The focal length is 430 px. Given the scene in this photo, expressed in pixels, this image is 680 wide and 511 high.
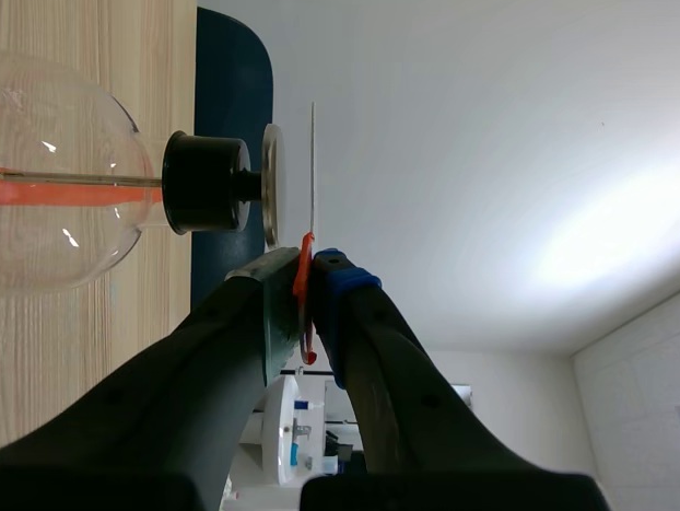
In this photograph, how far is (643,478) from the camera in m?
1.99

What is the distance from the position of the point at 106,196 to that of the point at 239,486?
2.37 meters

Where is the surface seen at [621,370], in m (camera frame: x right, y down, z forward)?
(1.465, 0.598, 2.174)

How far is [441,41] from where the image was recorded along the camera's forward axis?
92.9 cm

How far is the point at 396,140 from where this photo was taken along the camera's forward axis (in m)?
1.18

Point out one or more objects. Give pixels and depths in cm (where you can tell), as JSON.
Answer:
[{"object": "black stopper", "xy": [206, 182], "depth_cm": 14.9}, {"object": "white disc", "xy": [312, 157]}, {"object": "metal plate", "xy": [273, 184], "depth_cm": 14.4}]

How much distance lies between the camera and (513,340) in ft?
7.84

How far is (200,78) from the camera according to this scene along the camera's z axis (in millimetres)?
555

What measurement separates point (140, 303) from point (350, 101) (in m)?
0.83

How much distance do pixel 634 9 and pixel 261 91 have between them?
80.4 cm

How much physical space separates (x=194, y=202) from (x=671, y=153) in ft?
4.74

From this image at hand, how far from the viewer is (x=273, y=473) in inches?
83.62

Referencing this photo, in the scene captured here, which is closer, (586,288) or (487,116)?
(487,116)

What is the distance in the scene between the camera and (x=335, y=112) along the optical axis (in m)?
1.10

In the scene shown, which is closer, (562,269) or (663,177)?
(663,177)

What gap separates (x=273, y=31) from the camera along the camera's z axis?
36.30 inches

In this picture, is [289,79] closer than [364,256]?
Yes

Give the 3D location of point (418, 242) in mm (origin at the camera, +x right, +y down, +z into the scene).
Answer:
(292, -49, 1598)
